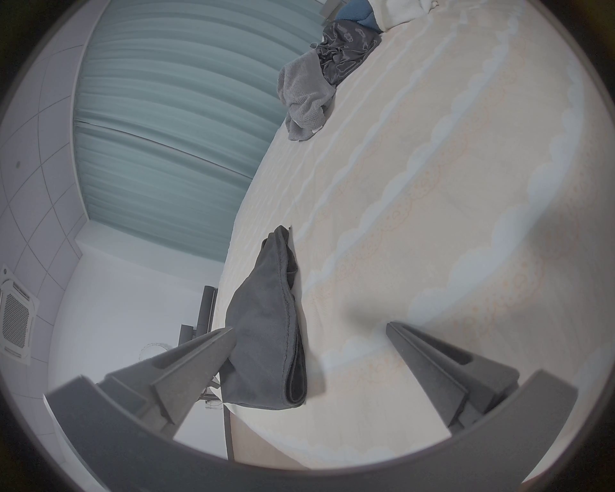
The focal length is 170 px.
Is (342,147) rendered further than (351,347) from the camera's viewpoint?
Yes

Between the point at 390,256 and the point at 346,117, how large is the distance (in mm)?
215

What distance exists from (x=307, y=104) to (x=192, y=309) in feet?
9.555

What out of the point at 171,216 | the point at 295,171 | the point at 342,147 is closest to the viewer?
the point at 342,147

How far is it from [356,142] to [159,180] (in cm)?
208.8

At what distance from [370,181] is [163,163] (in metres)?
1.986

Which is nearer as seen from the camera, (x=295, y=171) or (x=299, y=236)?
(x=299, y=236)

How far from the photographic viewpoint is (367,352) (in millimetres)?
87

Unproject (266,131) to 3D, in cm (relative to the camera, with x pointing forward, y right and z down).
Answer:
(122.6, -34.9, -98.0)

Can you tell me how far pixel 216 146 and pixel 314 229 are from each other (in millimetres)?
1595

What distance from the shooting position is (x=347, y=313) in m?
0.113

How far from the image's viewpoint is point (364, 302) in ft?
0.343

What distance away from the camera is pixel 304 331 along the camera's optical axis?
0.147 metres

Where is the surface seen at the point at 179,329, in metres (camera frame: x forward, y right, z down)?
(1.905, -1.873, 1.219)

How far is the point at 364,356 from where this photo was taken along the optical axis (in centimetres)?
8.8

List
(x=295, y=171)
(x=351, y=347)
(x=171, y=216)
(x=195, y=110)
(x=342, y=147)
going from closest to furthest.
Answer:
1. (x=351, y=347)
2. (x=342, y=147)
3. (x=295, y=171)
4. (x=195, y=110)
5. (x=171, y=216)

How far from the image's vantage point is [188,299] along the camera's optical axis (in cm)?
221.6

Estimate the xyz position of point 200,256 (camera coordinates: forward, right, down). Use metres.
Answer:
(2.354, -1.686, 0.166)

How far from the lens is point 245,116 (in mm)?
1101

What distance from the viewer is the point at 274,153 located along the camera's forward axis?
2.235 ft

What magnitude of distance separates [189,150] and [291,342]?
1.794m

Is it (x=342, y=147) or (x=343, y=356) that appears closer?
(x=343, y=356)

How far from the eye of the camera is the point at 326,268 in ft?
0.496
